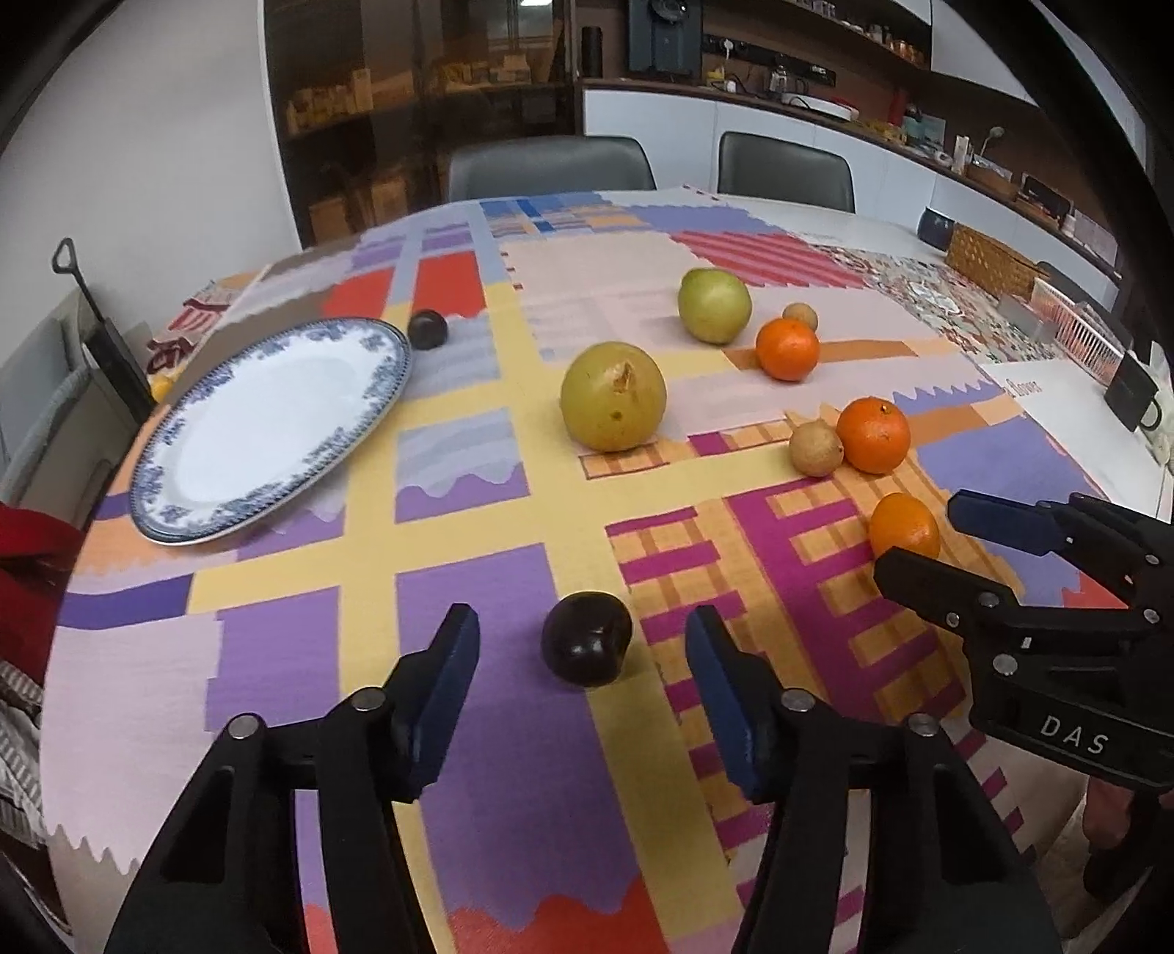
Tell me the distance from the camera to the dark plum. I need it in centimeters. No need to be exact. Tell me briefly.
Approximately 13 cm.

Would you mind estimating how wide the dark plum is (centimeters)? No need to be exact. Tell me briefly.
3 cm

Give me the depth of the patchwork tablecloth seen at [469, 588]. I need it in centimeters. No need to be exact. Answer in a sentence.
Its depth is about 16 cm.

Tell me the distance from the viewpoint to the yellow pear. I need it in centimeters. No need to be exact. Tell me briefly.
About 18 cm.

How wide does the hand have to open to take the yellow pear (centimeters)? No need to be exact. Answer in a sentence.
That'd be about 5 cm.

